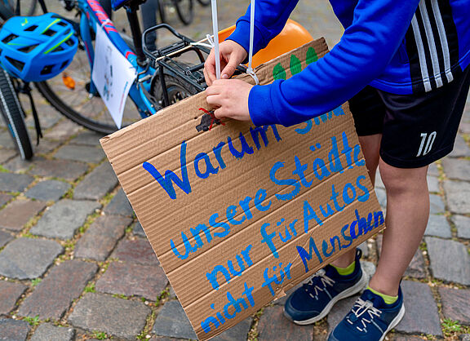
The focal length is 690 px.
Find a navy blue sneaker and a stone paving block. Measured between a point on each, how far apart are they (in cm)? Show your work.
Navy blue sneaker: at (323, 293), depth ≈ 147.2 cm
Stone paving block: at (58, 290), depth ≈ 154.4 cm
Offset across the image ≈ 58.6 cm
Depth offset = 154.4 − 147.2 = 7.2 cm
Distance = √(offset across the image² + depth offset²) = √(58.6² + 7.2²) = 59.0 cm
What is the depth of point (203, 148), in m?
1.16
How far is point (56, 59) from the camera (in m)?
1.79
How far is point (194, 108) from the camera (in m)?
1.15
